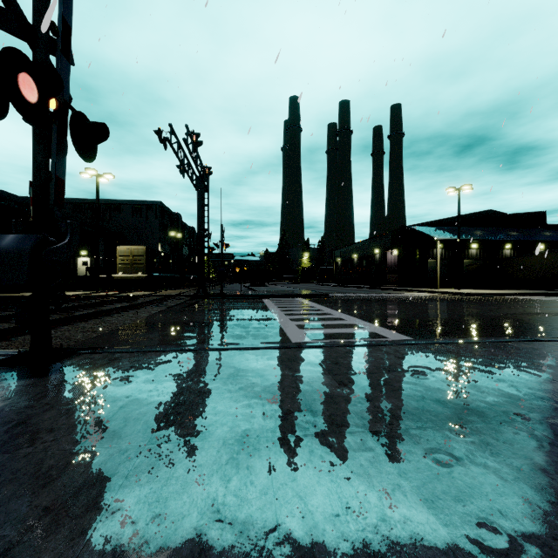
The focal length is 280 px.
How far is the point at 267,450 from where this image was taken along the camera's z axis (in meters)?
1.83

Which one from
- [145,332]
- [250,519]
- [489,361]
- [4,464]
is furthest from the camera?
[145,332]

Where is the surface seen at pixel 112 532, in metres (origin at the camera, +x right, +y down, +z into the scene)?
(-0.74, 1.12, 1.24)

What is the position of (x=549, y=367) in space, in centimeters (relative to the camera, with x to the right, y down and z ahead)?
(344, 112, 354)

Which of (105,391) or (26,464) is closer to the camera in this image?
(26,464)

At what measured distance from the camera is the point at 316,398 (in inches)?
104

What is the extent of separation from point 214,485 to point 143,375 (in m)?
2.13

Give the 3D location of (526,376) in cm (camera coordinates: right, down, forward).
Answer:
(286, 112, 323)

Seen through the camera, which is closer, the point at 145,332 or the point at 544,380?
the point at 544,380

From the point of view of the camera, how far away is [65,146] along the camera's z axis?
4.41 m

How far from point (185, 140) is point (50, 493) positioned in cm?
1461

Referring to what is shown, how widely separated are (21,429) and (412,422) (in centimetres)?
298

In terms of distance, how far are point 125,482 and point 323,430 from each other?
1291 mm

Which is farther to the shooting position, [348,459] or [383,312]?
[383,312]

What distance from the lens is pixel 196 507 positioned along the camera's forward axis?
137 cm

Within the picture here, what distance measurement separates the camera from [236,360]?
3848 millimetres

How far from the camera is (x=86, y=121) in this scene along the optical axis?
4.40 meters

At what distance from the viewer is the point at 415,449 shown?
6.04 feet

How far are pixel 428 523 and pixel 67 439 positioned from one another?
2266mm

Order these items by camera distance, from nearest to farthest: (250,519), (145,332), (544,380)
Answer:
(250,519) → (544,380) → (145,332)

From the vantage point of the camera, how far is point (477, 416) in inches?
89.9

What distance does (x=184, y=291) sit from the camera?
2319 centimetres

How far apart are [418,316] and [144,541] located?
35.1 feet
